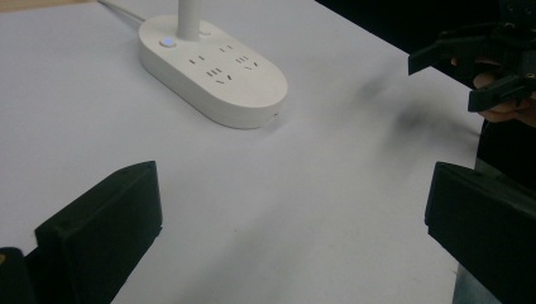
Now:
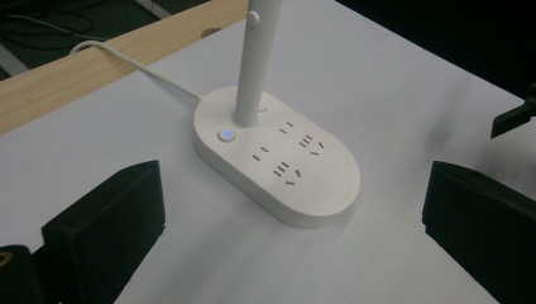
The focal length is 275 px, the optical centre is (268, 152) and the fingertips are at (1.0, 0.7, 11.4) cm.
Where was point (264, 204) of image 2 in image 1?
[194, 101]
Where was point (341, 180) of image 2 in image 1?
[270, 88]
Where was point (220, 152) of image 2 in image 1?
[159, 53]
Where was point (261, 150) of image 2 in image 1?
[197, 57]
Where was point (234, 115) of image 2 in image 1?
[177, 31]
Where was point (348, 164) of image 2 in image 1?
[278, 79]
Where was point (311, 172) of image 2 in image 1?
[242, 79]
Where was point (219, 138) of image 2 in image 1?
[160, 44]
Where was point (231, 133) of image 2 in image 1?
[172, 42]
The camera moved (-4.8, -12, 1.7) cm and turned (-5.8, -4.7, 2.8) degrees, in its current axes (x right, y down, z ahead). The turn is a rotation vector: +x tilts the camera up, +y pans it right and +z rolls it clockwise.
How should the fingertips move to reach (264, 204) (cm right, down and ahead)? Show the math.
Same point in image 1: (194, 101)
Lens distortion: small
Corrected for the turn = (194, 101) rotated by (5.8, 4.7, -2.8) degrees = (213, 76)
Shift in y = 76 - 204 = -128 px
Pixels from centre = 76 - 152 = -76 px
Depth = (focal length * move down - pixels from centre * move ahead) / shift = (275 * (-12) - (-76) * 1.7) / (-128) = (-3300 - (-129.2)) / (-128) = -3170.8 / (-128) = 24.8 cm
Right of the camera = (x - centre x) * depth / focal length = (264 - 268) * 24.8 / 275 = -0.4 cm
Down from the camera = (y - centre y) * depth / focal length = (204 - 152) * 24.8 / 275 = 4.7 cm
From the fingertips = (right, down, depth) - fingertips = (-0.4, 4.7, 24.8) - (1.0, 0.7, 11.4) = (-1.4, 4.0, 13.4) cm
Between the fingers? no
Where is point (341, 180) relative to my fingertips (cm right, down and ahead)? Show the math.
Same point in image 1: (270, 88)
Lens distortion: small
Corrected for the turn = (270, 88) rotated by (5.8, 4.7, -2.8) degrees = (289, 57)
Shift in y = 57 - 180 = -123 px
Pixels from centre = 57 - 152 = -95 px
Depth = (focal length * move down - pixels from centre * move ahead) / shift = (275 * (-12) - (-95) * 1.7) / (-123) = (-3300 - (-161.5)) / (-123) = -3138.5 / (-123) = 25.5 cm
Right of the camera = (x - centre x) * depth / focal length = (341 - 268) * 25.5 / 275 = 6.8 cm
Down from the camera = (y - centre y) * depth / focal length = (180 - 152) * 25.5 / 275 = 2.6 cm
From the fingertips = (right, down, depth) - fingertips = (6.8, 2.6, 25.5) - (1.0, 0.7, 11.4) = (5.8, 1.9, 14.1) cm
Between the fingers? no
